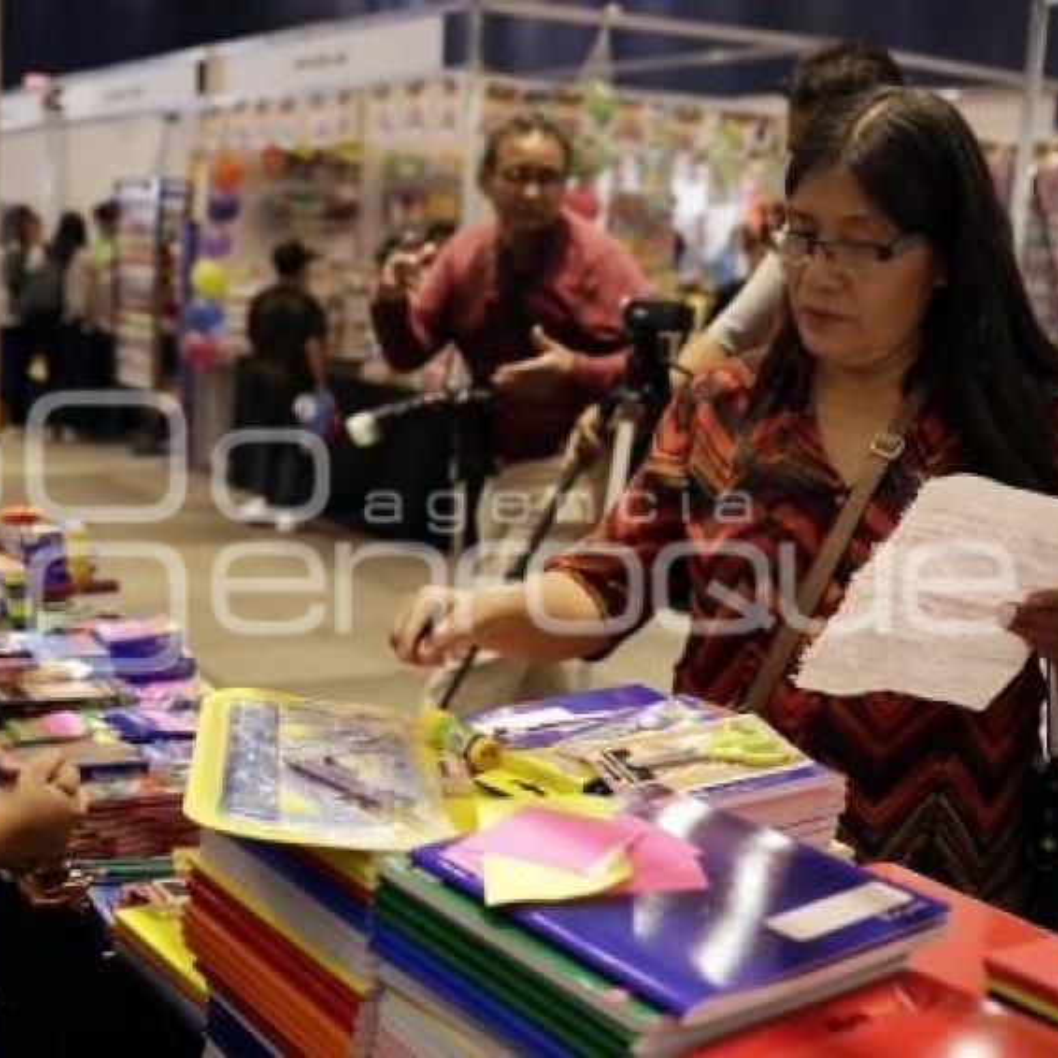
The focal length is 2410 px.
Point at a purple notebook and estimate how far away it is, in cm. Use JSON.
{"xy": [729, 918], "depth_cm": 132.4}
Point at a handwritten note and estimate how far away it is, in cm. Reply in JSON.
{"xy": [956, 591], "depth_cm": 170.7}
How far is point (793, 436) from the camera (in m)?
1.890
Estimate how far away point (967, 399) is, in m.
1.829
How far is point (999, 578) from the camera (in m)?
1.690
